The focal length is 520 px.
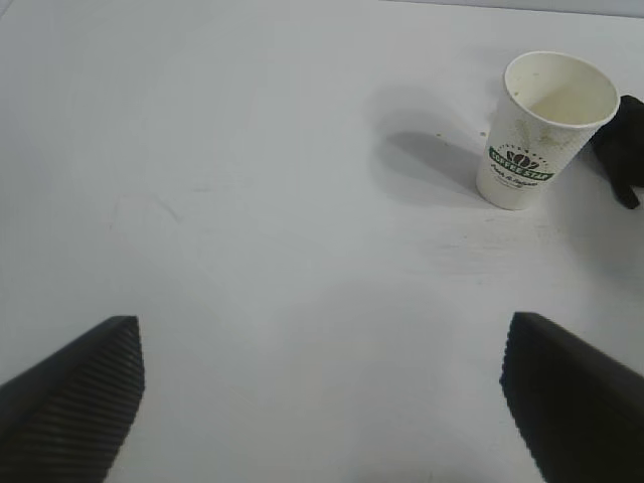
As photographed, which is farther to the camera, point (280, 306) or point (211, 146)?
point (211, 146)

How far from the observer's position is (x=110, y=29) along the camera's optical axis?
59.3 centimetres

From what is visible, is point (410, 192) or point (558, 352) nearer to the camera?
point (558, 352)

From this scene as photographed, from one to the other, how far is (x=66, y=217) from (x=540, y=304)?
0.393 meters

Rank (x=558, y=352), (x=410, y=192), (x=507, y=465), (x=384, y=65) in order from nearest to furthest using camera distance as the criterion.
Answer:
(x=558, y=352)
(x=507, y=465)
(x=410, y=192)
(x=384, y=65)

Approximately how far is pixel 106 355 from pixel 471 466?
302 millimetres

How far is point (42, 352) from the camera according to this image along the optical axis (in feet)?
1.211

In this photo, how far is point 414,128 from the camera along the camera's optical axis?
1.733ft

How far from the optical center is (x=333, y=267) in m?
0.424

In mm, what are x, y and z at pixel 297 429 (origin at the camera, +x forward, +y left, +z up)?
(348, 21, -134)

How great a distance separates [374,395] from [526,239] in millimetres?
196

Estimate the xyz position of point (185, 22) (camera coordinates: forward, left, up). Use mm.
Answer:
(612, 167, 241)

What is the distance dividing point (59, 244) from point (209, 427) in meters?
0.197

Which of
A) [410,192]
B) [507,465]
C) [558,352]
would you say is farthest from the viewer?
[410,192]

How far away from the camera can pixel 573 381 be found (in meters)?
0.096

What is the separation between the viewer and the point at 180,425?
0.346 metres

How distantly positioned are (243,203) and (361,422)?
20.9cm

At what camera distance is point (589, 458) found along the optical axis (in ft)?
0.300

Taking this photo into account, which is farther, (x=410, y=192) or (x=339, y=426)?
(x=410, y=192)

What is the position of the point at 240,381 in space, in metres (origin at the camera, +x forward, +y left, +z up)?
(0.364, 0.061, -0.107)

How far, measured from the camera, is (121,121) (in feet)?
1.666

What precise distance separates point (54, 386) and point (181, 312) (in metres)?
0.315

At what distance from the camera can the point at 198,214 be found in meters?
0.447
